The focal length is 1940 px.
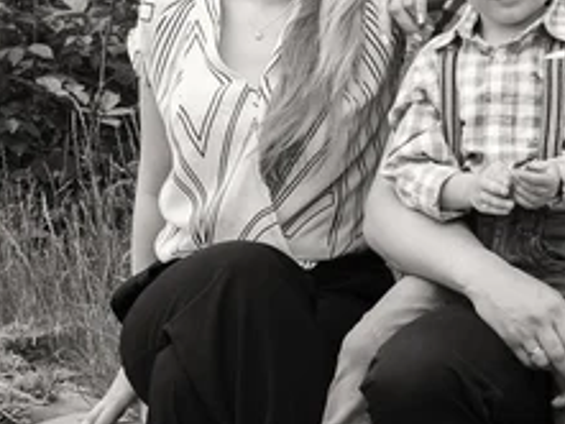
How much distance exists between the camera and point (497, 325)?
298 cm

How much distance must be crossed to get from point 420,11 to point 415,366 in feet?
2.51

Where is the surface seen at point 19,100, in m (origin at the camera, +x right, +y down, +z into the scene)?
(-0.67, -0.28, 4.96)

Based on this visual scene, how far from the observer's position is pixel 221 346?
314cm

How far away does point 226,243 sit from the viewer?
3.23 m

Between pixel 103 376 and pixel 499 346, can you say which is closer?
pixel 499 346

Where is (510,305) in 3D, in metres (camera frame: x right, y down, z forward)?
(0.35, 0.14, 2.96)

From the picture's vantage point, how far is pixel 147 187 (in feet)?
12.0

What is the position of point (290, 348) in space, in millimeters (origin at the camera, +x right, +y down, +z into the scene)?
(12, 219, 3107)

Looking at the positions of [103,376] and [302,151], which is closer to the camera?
[302,151]

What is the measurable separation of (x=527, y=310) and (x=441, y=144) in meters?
0.35

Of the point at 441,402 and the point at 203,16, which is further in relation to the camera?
the point at 203,16

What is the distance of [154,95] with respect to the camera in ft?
11.9

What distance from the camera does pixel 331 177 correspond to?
3420 millimetres

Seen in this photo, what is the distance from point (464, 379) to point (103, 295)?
1.61m

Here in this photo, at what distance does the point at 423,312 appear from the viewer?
3.14 m

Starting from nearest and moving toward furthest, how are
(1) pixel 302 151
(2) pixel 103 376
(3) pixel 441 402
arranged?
1. (3) pixel 441 402
2. (1) pixel 302 151
3. (2) pixel 103 376

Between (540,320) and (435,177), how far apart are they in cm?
30

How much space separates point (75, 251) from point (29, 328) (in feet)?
1.02

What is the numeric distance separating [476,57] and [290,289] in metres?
0.49

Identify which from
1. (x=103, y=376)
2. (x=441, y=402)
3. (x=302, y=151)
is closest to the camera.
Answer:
(x=441, y=402)

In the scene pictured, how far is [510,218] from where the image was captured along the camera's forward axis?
310 centimetres

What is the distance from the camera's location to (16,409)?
3829 mm
